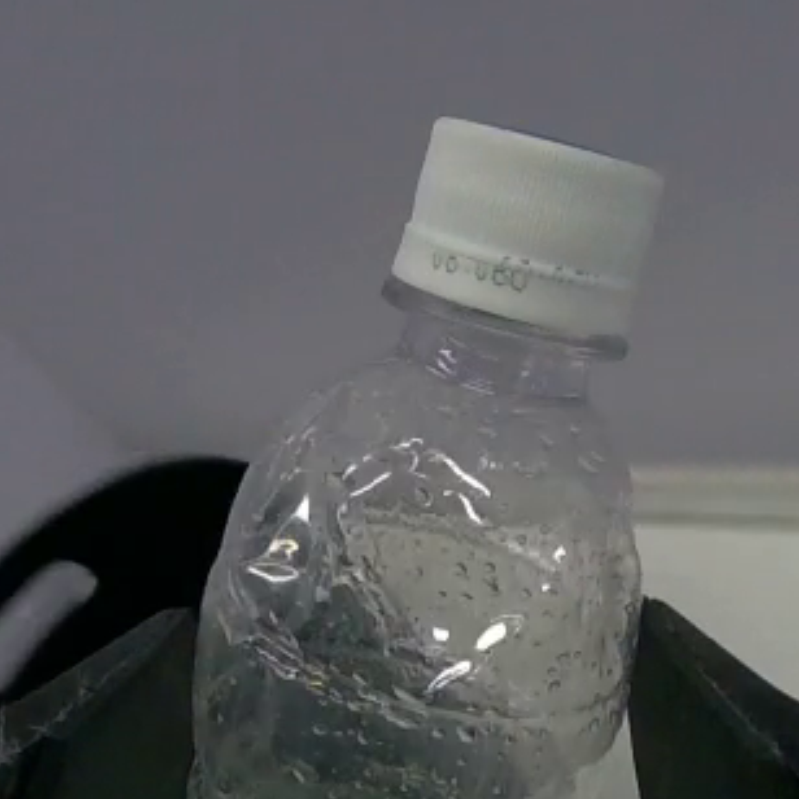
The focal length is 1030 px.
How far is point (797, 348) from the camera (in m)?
0.50
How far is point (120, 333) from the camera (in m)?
0.66
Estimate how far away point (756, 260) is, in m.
0.46
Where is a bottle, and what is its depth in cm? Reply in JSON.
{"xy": [328, 647], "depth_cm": 13.2}
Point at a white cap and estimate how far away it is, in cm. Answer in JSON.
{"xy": [530, 232], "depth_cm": 12.7}
